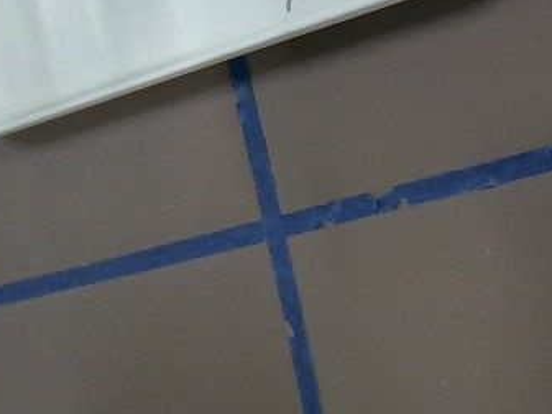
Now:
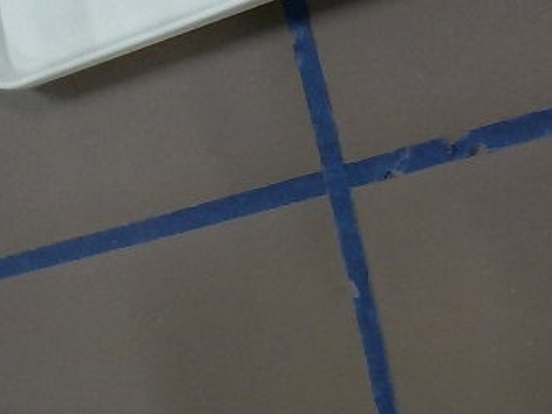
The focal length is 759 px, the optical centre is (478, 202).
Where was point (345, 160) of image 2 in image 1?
[282, 211]
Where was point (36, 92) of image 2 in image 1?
[4, 141]
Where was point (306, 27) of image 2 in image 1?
[247, 87]
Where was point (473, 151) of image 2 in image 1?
[396, 206]
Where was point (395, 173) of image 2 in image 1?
[326, 224]
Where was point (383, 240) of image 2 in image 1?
[315, 285]
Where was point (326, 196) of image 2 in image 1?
[264, 243]
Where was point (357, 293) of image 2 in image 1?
[291, 333]
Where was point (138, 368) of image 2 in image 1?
[94, 399]
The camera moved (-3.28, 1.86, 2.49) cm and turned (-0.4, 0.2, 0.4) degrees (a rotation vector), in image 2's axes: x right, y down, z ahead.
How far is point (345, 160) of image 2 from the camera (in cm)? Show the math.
Same point in image 1: (282, 211)
Lens distortion: small
Without the rotation = (282, 211) rotated by (0.4, -0.2, -0.4) degrees = (279, 207)
Parallax in x = 279 - 345 = -66 px
Pixels from centre = 279 - 478 = -199 px
Depth = (focal length × move right - pixels from centre × move ahead) / parallax = (759 × (-3.28) - (-199) × 2.49) / (-66) = (-2489.52 - (-495.51)) / (-66) = -1994.01 / (-66) = 30.2 cm
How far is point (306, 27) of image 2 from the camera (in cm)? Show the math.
Same point in image 1: (247, 87)
Lens distortion: small
Without the rotation = (247, 87) rotated by (0.4, -0.2, -0.4) degrees = (243, 83)
Parallax in x = 243 - 306 = -63 px
Pixels from centre = 243 - 478 = -235 px
Depth = (focal length × move right - pixels from centre × move ahead) / parallax = (759 × (-3.28) - (-235) × 2.49) / (-63) = (-2489.52 - (-585.15)) / (-63) = -1904.37 / (-63) = 30.2 cm
